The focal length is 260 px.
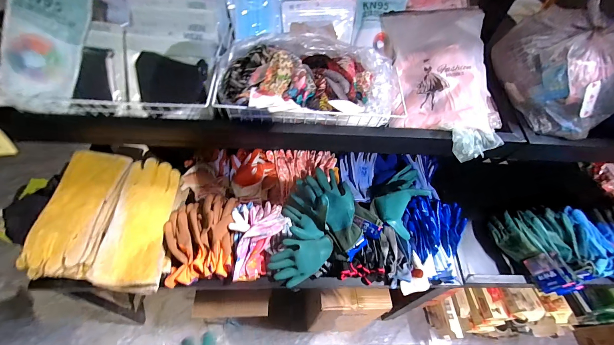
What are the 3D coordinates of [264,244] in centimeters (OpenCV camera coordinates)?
(-12.4, 20.9, 75.7)

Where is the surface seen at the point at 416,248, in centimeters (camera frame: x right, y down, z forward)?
(32.0, 22.2, 76.0)

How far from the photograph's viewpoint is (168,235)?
2.354 ft

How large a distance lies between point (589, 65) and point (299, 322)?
53.61 inches

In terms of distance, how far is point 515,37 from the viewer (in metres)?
0.589

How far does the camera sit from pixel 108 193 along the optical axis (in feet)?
2.370

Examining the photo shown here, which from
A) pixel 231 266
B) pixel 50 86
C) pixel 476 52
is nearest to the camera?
pixel 50 86

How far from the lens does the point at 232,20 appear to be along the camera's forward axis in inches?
24.13

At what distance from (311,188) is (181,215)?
381 millimetres

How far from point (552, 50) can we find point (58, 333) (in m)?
1.999

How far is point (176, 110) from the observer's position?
51.8 centimetres

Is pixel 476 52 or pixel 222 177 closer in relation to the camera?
pixel 476 52

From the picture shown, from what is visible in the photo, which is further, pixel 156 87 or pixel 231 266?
pixel 231 266

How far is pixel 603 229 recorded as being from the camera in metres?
0.849

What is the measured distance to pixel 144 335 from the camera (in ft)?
3.886

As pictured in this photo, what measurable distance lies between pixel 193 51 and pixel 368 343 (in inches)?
54.73

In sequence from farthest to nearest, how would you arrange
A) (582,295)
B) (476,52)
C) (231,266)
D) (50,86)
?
1. (582,295)
2. (231,266)
3. (476,52)
4. (50,86)

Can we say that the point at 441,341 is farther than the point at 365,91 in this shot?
Yes

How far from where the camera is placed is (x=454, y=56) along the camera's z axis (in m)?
0.575

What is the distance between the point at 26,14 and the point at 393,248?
3.176 ft

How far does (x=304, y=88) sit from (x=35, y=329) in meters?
1.643

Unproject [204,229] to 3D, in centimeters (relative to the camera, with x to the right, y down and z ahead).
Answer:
(-28.5, 16.0, 72.5)

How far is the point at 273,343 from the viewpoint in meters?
1.224
